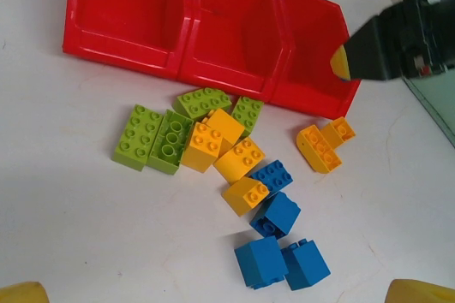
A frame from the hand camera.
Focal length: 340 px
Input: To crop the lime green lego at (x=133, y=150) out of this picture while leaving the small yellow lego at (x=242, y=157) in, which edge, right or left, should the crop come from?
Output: Left
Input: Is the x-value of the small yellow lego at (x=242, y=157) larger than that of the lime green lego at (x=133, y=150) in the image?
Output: Yes
